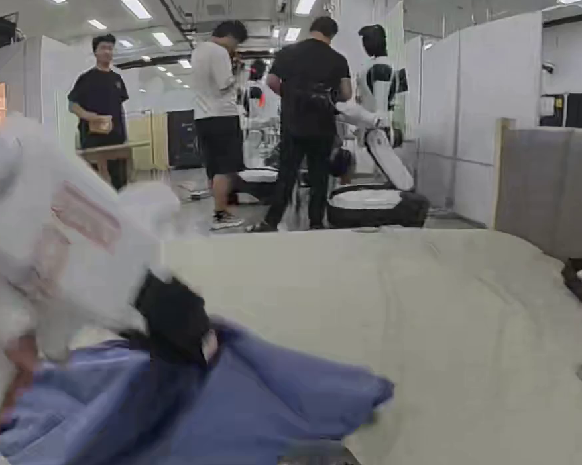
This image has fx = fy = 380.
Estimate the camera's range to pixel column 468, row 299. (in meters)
approximately 0.603 meters

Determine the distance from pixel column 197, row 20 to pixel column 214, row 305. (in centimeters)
approximately 878.5 centimeters

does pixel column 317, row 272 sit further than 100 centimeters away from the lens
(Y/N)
N

